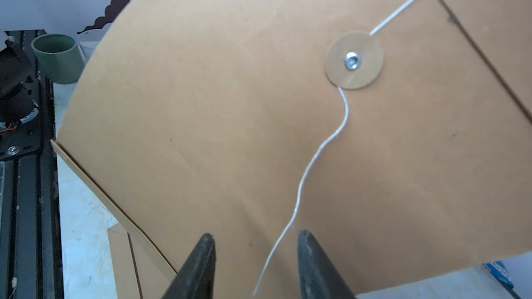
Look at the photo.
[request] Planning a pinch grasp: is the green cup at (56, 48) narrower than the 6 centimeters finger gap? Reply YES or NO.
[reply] NO
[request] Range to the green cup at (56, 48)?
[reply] Somewhere near 20.2 inches.
